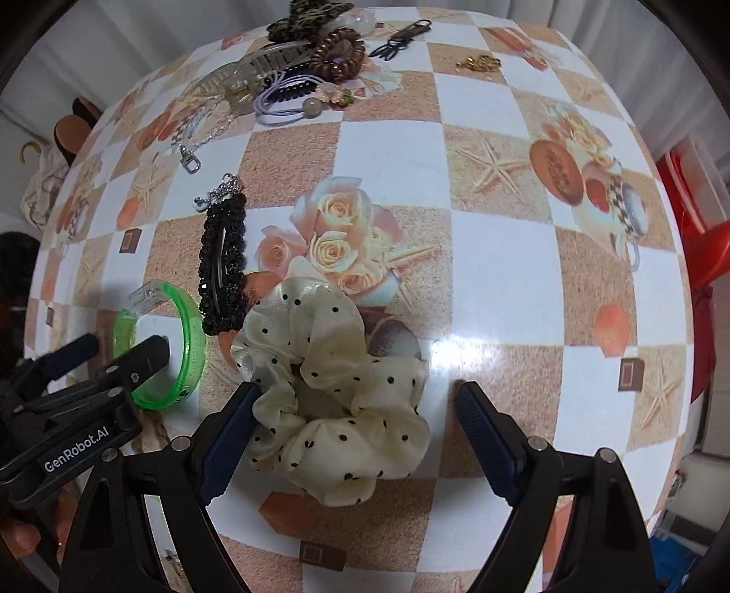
Operator: Give the depth of the black beaded hair clip seen at (223, 270) relative to the camera. (in millimetres)
Robot: 130 mm
Operator: Given the cream dotted scrunchie seen at (338, 401) and pixel (184, 177), return the one closer to the camera.
Robot: The cream dotted scrunchie seen at (338, 401)
Operator: For this image, determine the depth of the desk seen at (492, 256). (in millimetres)
Robot: 125 mm
Operator: Is pixel (263, 365) or is pixel (259, 236) the farther one from the camera?
Robot: Pixel (259, 236)
Operator: Please report the distance between the lens and pixel (199, 337). (in millimetres)
Robot: 131 mm
